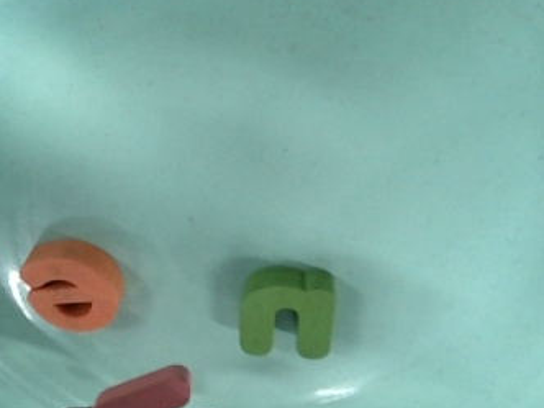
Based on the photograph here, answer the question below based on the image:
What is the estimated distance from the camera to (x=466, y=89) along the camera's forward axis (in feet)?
0.44

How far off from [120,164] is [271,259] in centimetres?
4.4

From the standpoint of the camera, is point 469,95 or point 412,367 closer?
point 469,95

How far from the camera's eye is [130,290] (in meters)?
0.17

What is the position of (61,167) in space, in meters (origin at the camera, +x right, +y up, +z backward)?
(-0.051, 0.009, -0.148)

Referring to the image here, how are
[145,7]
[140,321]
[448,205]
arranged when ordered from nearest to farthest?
1. [145,7]
2. [448,205]
3. [140,321]

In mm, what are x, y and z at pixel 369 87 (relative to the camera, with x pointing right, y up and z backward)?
(20, 24, -136)

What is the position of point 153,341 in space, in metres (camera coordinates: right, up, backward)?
(-0.033, -0.039, -0.174)

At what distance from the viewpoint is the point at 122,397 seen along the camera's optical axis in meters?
0.14

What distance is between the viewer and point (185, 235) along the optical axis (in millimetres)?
157

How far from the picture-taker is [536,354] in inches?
6.47

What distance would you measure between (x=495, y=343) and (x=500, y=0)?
0.09 meters

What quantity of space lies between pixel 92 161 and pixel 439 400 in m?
0.11

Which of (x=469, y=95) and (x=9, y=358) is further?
(x=9, y=358)

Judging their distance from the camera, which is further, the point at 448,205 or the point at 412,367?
the point at 412,367

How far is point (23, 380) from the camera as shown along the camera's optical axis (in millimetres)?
178

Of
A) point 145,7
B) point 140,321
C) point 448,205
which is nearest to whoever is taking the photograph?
point 145,7

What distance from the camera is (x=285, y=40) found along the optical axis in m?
0.13

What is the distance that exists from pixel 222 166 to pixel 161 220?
2.2 cm

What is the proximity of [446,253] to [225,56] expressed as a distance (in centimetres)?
7.0

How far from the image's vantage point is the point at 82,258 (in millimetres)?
156

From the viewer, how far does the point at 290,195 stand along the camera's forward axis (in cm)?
15.0

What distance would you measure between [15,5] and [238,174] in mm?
60
